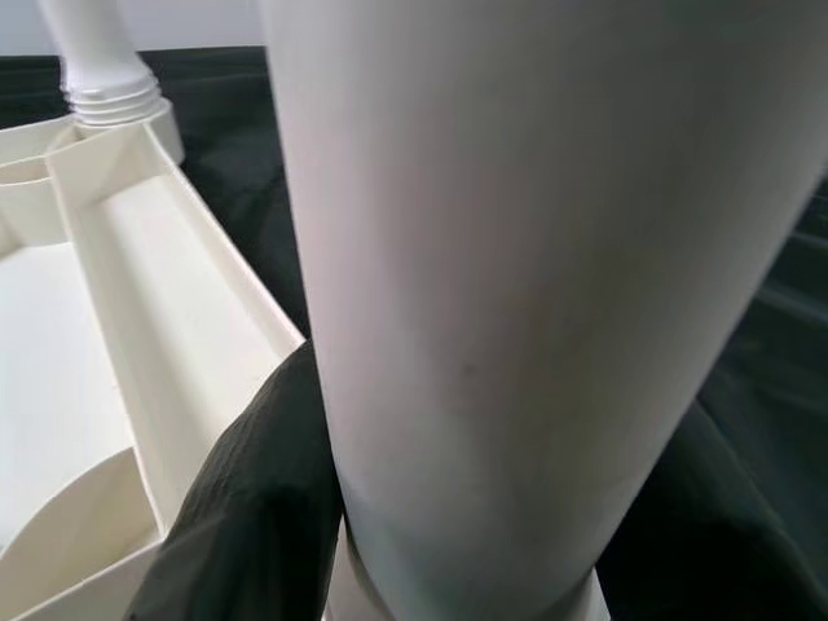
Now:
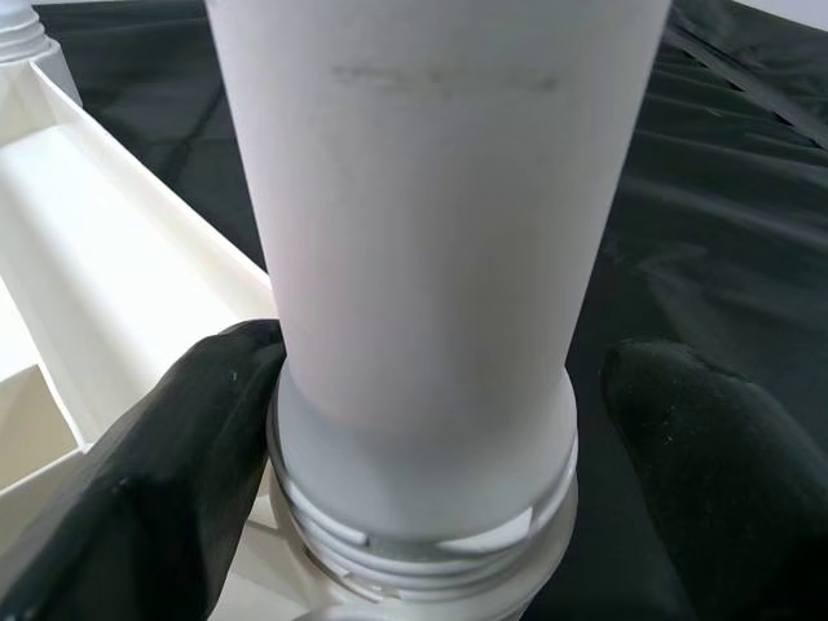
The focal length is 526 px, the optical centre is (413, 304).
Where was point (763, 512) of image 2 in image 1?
out of view
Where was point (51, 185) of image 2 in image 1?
[142, 233]
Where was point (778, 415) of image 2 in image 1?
on the gripper
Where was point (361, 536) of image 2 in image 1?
out of view
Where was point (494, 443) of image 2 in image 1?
out of view
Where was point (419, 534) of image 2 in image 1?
out of view
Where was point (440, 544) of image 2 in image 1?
out of view
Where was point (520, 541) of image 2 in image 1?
out of view
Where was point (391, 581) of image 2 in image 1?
out of view
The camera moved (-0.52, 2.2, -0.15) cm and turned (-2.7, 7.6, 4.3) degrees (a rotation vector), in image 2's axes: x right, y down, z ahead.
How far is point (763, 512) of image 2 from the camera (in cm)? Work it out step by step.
Same point in image 1: out of view, so can't triangulate
Estimated depth ≈ 6.0 cm
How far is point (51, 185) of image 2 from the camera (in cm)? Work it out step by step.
Same point in image 1: (142, 233)
Lens distortion: small
Without the rotation = (142, 233) rotated by (2.7, -7.6, -4.3) degrees = (38, 226)
Shift in y = 226 - 185 = 41 px
Pixels from centre = 226 - 304 = -78 px
Depth = (focal length × move down - pixels from centre × move ahead) / shift = (526 × 2.2 - (-78) × (-0.15)) / 41 = (1157.2 - 11.7) / 41 = 1145.5 / 41 = 27.9 cm
